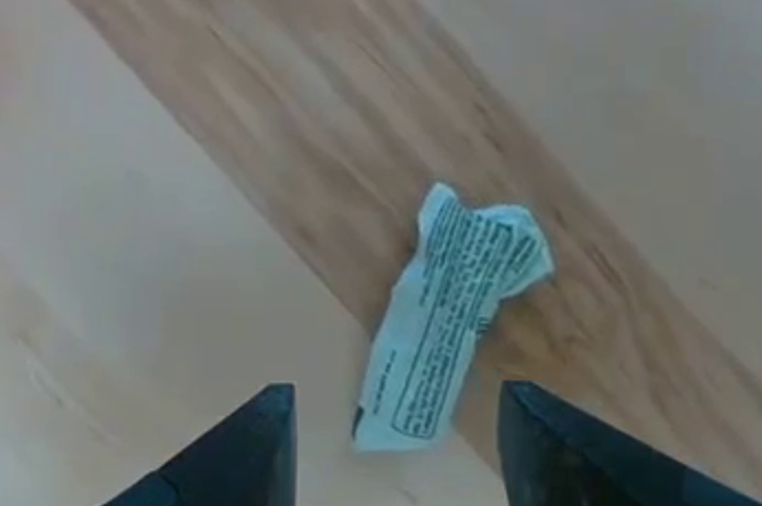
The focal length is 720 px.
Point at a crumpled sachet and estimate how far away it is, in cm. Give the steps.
Location: (450, 317)
Edges: (411, 449), (499, 205)
Span in the image = √((499 − 411)² + (449 − 205)²) = 259 px
Physical span ≈ 4.6 cm
Depth = focal length × physical span / span in the image = 720 × 4.6 / 259 = 12.8 cm
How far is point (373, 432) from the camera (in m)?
0.130
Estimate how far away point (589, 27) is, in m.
0.125
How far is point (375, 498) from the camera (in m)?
0.139
